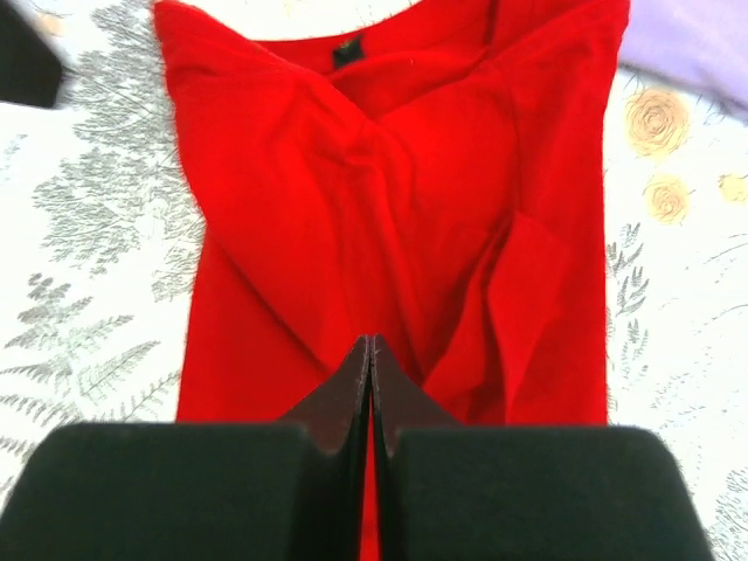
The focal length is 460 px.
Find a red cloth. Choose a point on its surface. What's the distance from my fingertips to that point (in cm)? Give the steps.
Where the fingertips would meet: at (370, 344), depth ≈ 14.9 cm
Red cloth: at (386, 199), depth ≈ 21.1 cm
Forward = object depth − fingertip depth = 21.1 − 14.9 = 6.2 cm
Right of the fingertips ≈ 0.7 cm
Down from the fingertips ≈ -5.9 cm
Total distance = √(forward² + right² + down²) = √(6.2² + 0.7² + (-5.9)²) = 8.6 cm
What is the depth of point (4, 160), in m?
0.217
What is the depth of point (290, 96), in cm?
18.1
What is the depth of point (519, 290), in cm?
21.3
